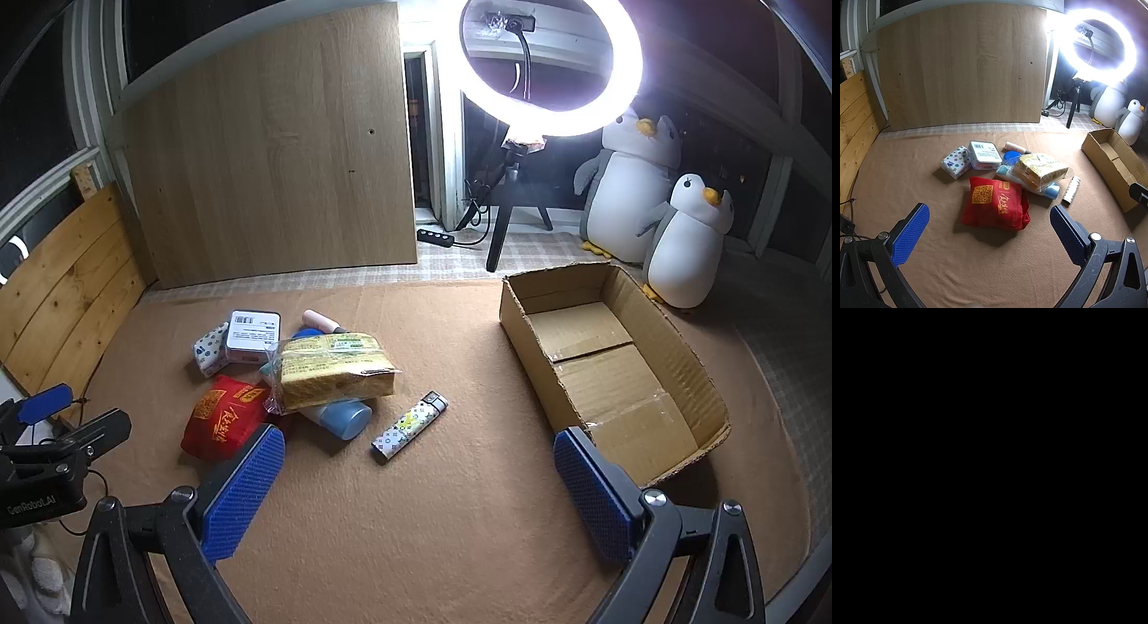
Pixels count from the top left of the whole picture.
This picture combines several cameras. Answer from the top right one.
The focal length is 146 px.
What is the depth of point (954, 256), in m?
0.222
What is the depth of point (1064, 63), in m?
0.403
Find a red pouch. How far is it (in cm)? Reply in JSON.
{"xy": [995, 204], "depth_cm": 24.3}
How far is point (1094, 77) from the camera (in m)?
0.346
